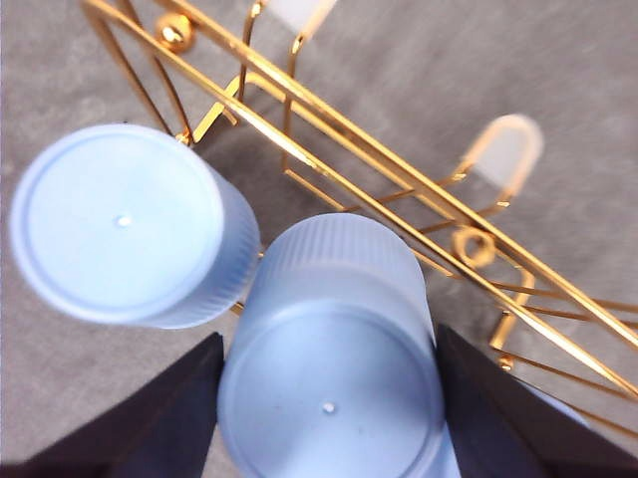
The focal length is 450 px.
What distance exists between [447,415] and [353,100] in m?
0.222

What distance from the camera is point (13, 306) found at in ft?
0.838

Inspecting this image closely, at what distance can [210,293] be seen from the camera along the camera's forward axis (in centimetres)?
14.0

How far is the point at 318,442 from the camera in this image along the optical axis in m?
0.110

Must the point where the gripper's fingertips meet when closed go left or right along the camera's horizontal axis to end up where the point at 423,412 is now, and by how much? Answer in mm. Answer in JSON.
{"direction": "right", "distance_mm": 22}

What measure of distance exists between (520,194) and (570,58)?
103 millimetres

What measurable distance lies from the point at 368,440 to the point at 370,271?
42 mm

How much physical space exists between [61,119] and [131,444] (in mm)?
246

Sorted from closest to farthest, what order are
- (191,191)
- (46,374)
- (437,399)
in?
1. (437,399)
2. (191,191)
3. (46,374)

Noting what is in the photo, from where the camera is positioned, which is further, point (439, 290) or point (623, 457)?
point (439, 290)

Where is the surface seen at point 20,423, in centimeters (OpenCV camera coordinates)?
(-17.3, 10.5, 25.3)

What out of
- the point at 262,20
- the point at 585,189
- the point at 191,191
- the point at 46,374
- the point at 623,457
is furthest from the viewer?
the point at 585,189

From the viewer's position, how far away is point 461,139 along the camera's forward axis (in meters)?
0.296

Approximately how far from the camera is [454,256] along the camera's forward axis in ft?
0.366

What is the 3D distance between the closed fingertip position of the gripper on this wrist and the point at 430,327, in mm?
28

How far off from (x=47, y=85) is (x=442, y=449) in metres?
0.282

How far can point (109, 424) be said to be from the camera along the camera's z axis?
78 mm

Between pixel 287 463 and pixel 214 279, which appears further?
pixel 214 279

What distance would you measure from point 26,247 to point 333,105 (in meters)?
0.205

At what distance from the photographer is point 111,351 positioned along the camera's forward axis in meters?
0.261

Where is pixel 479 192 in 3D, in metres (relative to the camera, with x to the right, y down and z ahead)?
(0.100, -0.030, 0.296)

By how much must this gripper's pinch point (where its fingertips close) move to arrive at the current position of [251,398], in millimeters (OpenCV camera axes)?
(-19, 10, -14)

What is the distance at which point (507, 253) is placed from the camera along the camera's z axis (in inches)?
4.53

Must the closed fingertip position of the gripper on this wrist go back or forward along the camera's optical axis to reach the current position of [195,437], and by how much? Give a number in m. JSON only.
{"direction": "back", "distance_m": 0.022}

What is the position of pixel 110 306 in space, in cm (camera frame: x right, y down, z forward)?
(-5.9, 1.9, 12.2)

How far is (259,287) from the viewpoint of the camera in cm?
12.8

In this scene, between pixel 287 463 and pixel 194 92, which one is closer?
pixel 287 463
